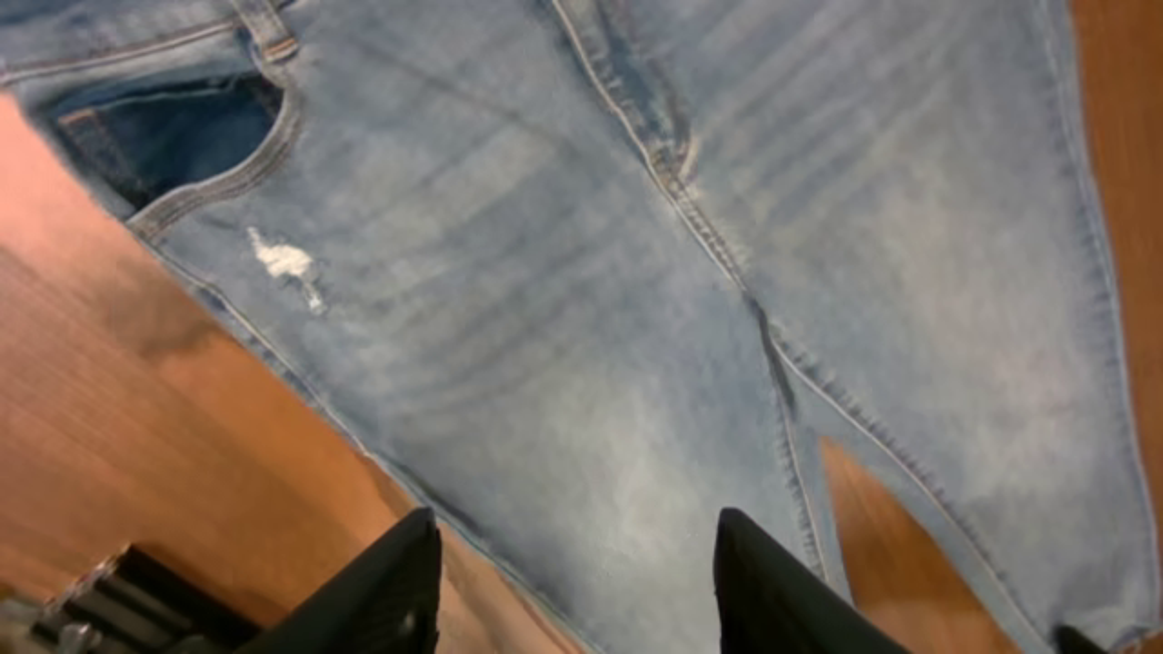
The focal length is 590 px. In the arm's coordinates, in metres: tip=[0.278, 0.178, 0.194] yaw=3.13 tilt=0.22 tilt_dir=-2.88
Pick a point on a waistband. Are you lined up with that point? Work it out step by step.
Waistband: at (62, 35)
Where the gripper would land: (488, 234)
Gap right in the picture: about -0.153 m
Gap up in the picture: about 0.082 m
Picture right, in the arm's axes = (cos(yaw), sin(yaw)) = (cos(3.13), sin(3.13)) = (-1.000, 0.012)
Picture up, in the arm's axes = (-sin(yaw), cos(yaw)) = (-0.012, -1.000)
Move = gap right * picture right + gap up * picture up = -0.153 * (-1.000, 0.012) + 0.082 * (-0.012, -1.000) = (0.152, -0.084) m
Target = tip + move = (0.278, 0.178) + (0.152, -0.084) = (0.430, 0.094) m
Length of the move = sqrt(0.152^2 + (-0.084)^2) = 0.174 m
Lined up (within 0.02 m)? 0.174 >= 0.02, so no
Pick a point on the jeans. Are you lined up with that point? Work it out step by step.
Jeans: at (615, 242)
Where the gripper would land: (488, 234)
Gap right in the picture: about 0.063 m
Gap up in the picture: about -0.006 m
Picture right, in the arm's axes = (cos(yaw), sin(yaw)) = (cos(3.13), sin(3.13)) = (-1.000, 0.012)
Picture up, in the arm's axes = (-sin(yaw), cos(yaw)) = (-0.012, -1.000)
Move = gap right * picture right + gap up * picture up = 0.063 * (-1.000, 0.012) + (-0.006) * (-0.012, -1.000) = (-0.063, 0.007) m
Target = tip + move = (0.278, 0.178) + (-0.063, 0.007) = (0.215, 0.185) m
Length of the move = sqrt((-0.063)^2 + 0.007^2) = 0.063 m
Lined up (within 0.02 m)? 0.063 >= 0.02, so no
